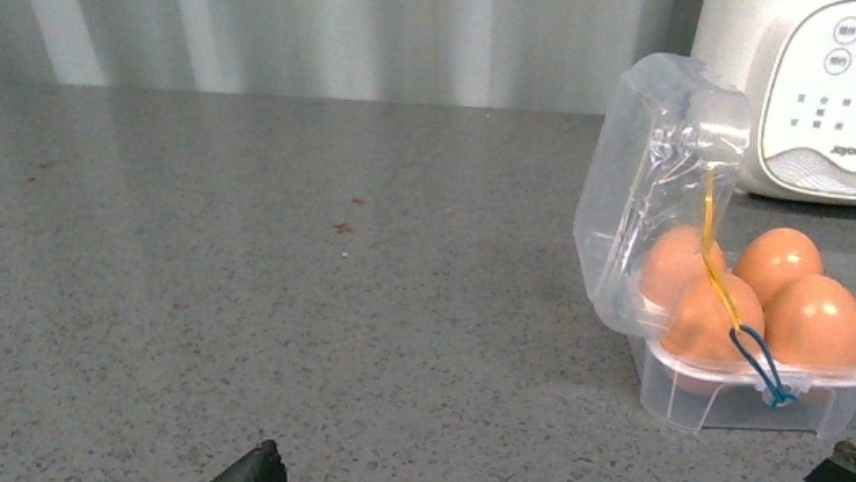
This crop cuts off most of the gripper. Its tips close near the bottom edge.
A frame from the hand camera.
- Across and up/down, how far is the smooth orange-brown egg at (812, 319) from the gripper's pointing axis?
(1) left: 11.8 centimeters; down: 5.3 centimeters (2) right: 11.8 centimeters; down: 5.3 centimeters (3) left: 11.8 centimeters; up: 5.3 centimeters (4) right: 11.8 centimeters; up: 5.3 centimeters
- 2
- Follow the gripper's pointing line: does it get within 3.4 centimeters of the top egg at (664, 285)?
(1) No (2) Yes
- 1
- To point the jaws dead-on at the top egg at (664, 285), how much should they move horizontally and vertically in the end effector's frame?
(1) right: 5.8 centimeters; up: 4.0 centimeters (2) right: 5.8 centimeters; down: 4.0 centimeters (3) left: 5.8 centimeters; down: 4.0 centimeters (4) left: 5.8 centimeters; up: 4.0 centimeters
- 2
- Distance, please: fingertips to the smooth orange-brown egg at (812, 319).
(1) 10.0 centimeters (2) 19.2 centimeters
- 2
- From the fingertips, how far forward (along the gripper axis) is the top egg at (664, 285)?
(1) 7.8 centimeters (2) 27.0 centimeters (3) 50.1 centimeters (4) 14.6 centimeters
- 4
